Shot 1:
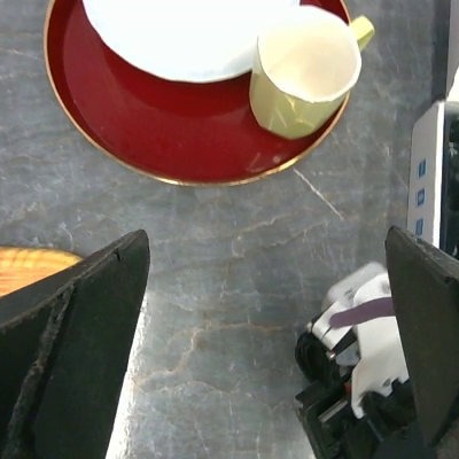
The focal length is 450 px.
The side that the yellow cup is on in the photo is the right.
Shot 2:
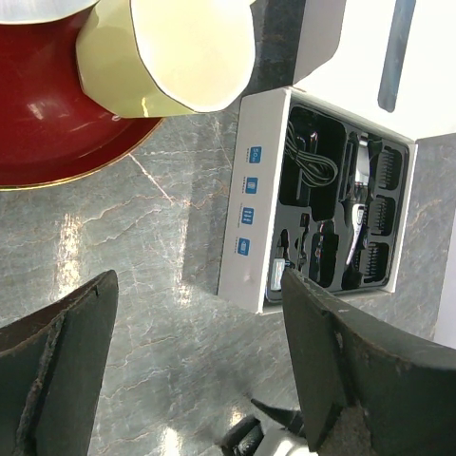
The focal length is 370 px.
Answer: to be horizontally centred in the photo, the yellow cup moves right.
